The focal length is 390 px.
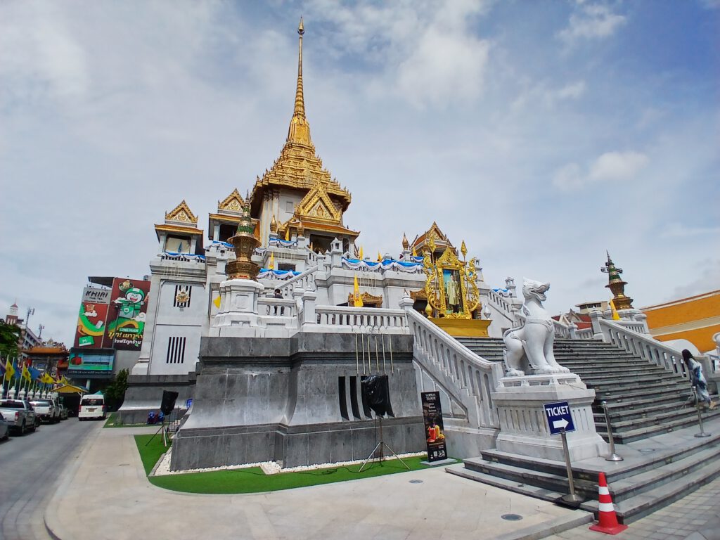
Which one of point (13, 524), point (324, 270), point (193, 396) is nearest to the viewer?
point (13, 524)

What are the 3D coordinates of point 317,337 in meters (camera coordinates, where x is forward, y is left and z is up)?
(10.27, 1.11, -1.77)

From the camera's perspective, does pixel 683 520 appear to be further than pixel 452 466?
No

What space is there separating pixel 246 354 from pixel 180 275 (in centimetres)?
1904

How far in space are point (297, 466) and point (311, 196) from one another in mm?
32022

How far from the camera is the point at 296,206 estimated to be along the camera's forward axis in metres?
41.3

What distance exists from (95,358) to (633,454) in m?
52.6

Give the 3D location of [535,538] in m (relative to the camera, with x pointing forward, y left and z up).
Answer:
(4.73, -2.11, -3.23)

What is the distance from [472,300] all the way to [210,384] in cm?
1184

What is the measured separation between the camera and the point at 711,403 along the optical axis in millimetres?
10375

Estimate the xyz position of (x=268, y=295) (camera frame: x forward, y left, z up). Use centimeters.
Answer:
(1853, 432, -121)

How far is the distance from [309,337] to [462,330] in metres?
8.58

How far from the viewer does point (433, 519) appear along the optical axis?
5.43 m

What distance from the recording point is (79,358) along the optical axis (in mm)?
44938

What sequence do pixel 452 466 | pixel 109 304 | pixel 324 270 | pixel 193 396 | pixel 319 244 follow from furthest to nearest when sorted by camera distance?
pixel 109 304 > pixel 319 244 > pixel 324 270 > pixel 193 396 > pixel 452 466

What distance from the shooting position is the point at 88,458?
11664 millimetres

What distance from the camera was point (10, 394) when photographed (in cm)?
3941

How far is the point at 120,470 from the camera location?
9.56 m

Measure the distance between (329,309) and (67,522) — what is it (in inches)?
265

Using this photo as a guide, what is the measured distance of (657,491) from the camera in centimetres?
560

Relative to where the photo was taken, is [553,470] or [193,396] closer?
[553,470]

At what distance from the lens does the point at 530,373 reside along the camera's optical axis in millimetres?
8125

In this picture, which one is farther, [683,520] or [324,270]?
[324,270]
